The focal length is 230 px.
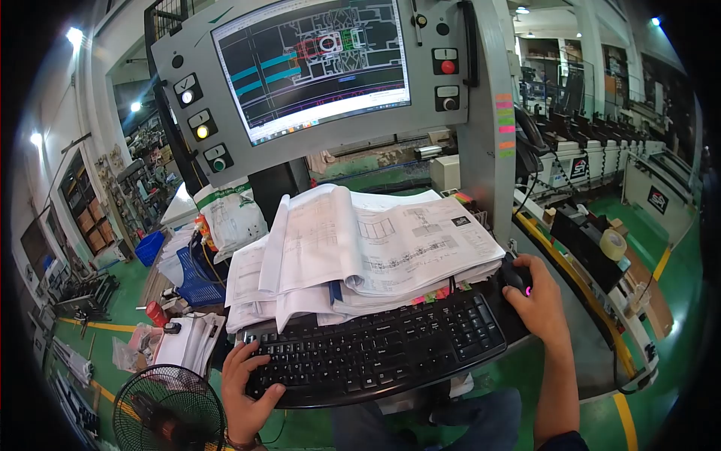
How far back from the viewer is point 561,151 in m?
1.706

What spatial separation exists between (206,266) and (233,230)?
0.334 meters

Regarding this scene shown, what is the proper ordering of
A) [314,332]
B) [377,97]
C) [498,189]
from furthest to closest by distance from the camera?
1. [498,189]
2. [377,97]
3. [314,332]

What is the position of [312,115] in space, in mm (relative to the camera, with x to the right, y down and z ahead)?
(-106, -222, 411)

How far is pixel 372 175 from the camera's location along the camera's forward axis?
12.828ft

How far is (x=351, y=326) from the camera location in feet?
1.147

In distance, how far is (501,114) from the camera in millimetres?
364

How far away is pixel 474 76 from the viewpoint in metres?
0.360

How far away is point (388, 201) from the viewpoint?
23.65 inches

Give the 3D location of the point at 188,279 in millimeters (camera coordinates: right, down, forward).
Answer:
(-804, 235, 795)

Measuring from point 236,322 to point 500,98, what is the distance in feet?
2.254

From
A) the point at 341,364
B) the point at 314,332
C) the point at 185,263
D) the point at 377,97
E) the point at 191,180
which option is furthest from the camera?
the point at 185,263

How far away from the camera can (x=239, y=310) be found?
0.410 metres

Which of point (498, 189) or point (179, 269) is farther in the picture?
point (179, 269)

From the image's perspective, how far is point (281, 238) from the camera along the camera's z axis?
1.478 feet

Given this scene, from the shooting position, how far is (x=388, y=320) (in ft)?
1.132

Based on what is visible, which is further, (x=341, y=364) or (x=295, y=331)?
(x=295, y=331)

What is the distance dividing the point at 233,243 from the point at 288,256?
37.2 cm

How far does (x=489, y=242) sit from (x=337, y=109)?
0.386 meters

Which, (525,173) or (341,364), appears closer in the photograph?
(341,364)

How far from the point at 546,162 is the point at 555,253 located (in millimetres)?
1406

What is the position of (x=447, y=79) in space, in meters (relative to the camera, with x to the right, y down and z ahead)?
(0.169, -0.308, 0.390)

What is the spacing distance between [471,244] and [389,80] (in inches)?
13.80
